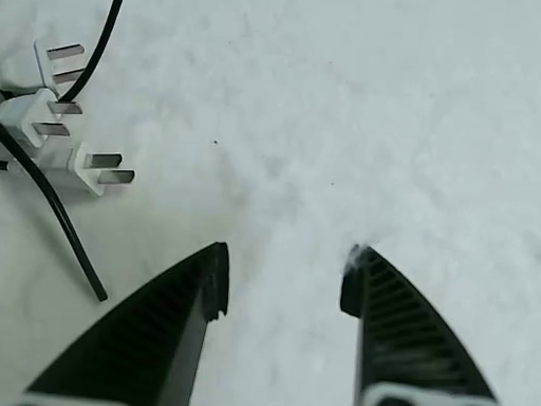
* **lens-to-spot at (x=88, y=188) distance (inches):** 8
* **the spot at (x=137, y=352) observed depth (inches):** 4
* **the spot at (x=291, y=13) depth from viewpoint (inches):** 9
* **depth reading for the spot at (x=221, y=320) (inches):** 7
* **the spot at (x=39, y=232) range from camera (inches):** 8
